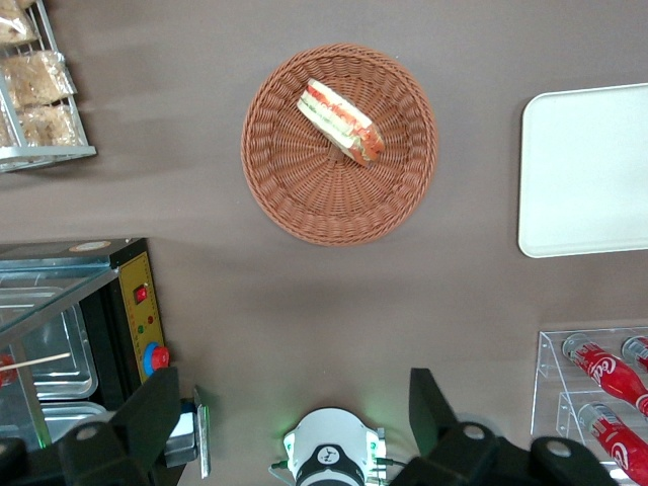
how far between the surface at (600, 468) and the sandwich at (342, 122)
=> 48 cm
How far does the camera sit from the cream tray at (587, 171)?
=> 64 cm
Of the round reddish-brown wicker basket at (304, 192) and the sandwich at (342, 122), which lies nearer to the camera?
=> the sandwich
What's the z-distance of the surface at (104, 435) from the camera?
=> 10 cm
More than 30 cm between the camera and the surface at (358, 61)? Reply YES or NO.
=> YES
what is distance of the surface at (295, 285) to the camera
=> 71 cm
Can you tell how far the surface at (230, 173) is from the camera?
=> 66 cm
